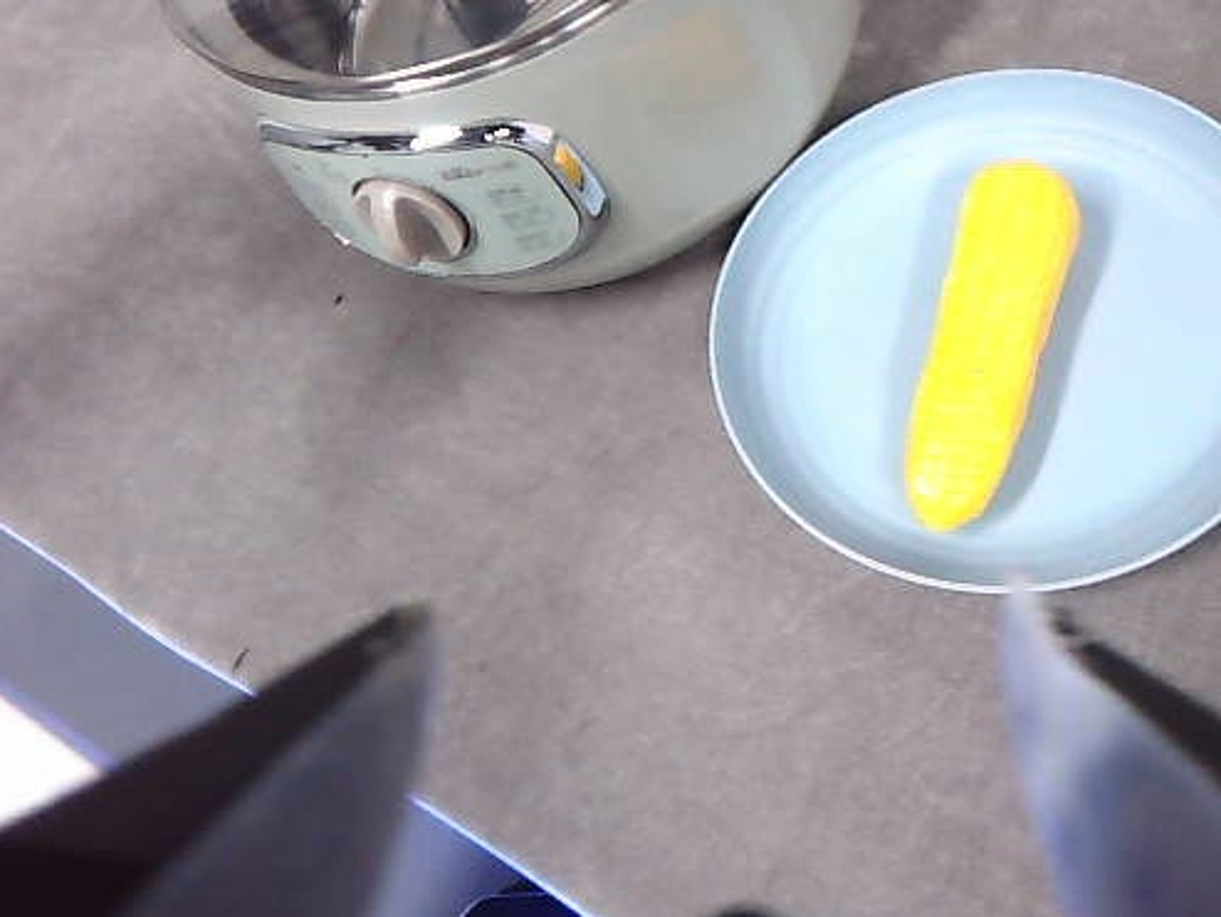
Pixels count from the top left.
Which way should the yellow corn be pushed to move it toward the middle of the photo, left or right?
[A] right
[B] left
B
Sliding the yellow corn straight sideways out of the frame, which way is the longer trip, left or right?
[A] left
[B] right
A
Which side of the image has the plate at <1182, 364> in it, right or left?
[A] left
[B] right
B
